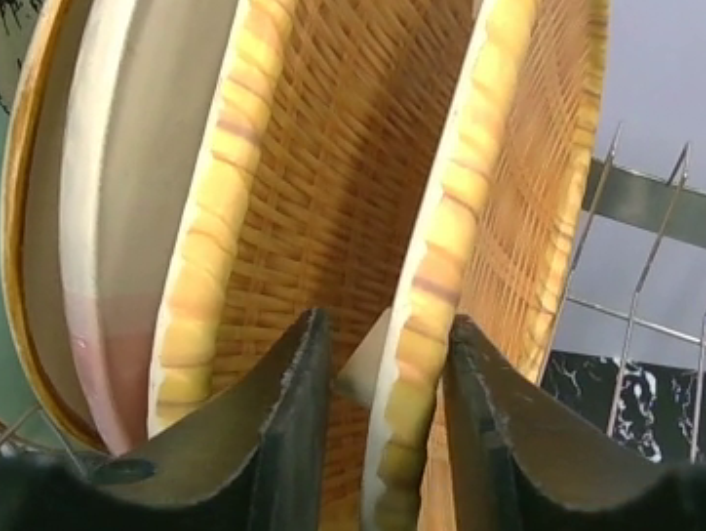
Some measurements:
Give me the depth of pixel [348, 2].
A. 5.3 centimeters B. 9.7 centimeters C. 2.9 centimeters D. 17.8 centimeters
D

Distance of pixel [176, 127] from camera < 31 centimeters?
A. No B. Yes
B

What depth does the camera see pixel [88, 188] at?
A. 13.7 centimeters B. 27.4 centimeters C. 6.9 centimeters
A

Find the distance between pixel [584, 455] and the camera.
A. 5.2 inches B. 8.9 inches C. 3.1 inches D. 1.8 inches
C

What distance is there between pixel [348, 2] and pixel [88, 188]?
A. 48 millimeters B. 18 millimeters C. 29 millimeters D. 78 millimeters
D

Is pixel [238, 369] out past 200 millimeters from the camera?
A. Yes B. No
B

